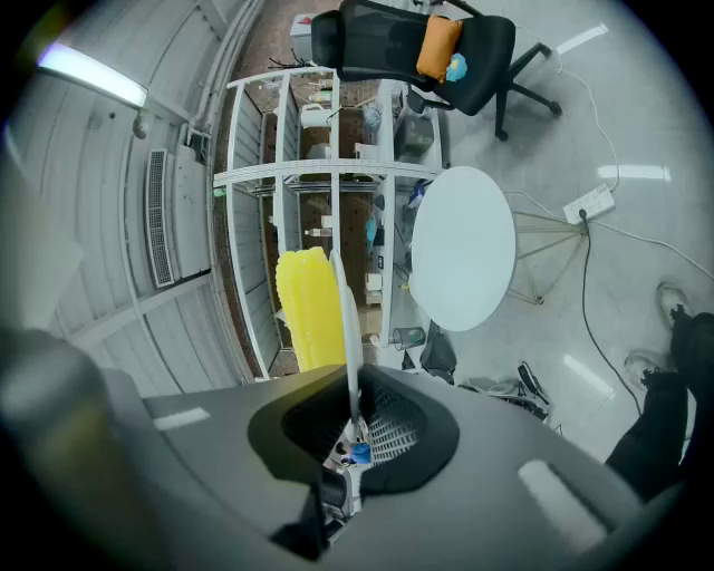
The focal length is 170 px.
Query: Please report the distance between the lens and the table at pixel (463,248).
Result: In camera coordinates, the table at pixel (463,248) has a depth of 0.40m.
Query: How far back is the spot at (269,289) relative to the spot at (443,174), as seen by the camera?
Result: Relative to the camera, the spot at (269,289) is deeper than the spot at (443,174) by 1.42m.
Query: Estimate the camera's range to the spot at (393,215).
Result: The distance between the camera and the spot at (393,215) comes out to 1.25m.
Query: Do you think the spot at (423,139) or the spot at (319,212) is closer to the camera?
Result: Of the spot at (423,139) and the spot at (319,212), nearest the camera position is the spot at (423,139).
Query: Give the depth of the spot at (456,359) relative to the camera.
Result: The camera sees the spot at (456,359) at a depth of 1.28m.
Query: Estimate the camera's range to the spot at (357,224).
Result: From the lens, the spot at (357,224) is about 1.82m away.
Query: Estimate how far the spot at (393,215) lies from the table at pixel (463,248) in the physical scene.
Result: The spot at (393,215) lies at a distance from the table at pixel (463,248) of about 0.95m.
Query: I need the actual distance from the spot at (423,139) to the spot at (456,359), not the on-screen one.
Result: The segment joining the spot at (423,139) and the spot at (456,359) has a length of 1.89m.
